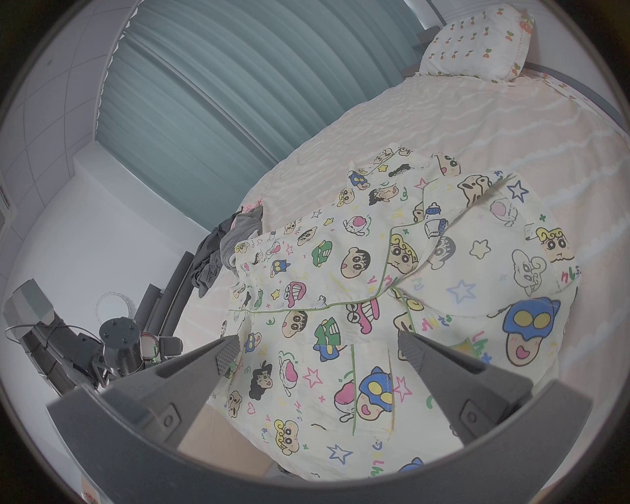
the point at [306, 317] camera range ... 9.3in.
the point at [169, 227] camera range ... 76.2in.
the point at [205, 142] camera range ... 52.2in.
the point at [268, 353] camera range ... 9.5in.
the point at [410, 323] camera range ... 5.1in.
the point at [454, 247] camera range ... 6.0in.
